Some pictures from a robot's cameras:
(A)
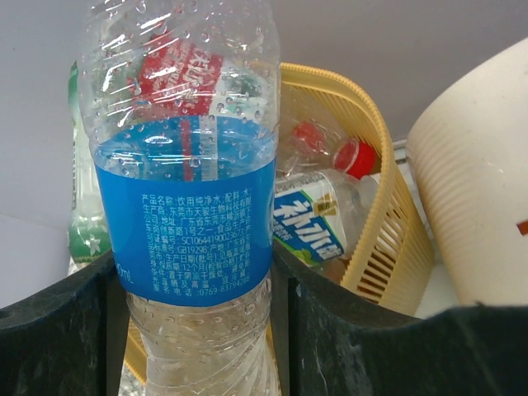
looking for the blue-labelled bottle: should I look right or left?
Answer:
Left
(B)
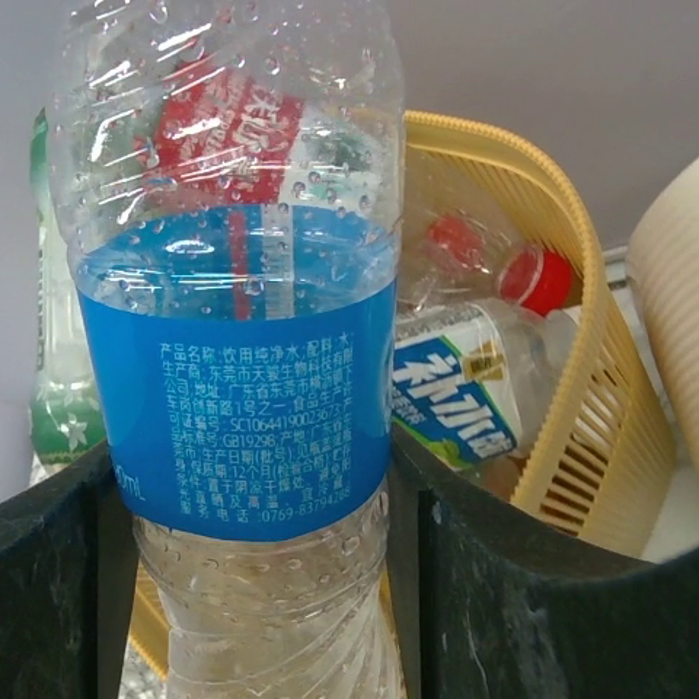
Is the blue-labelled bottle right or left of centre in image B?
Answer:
Left
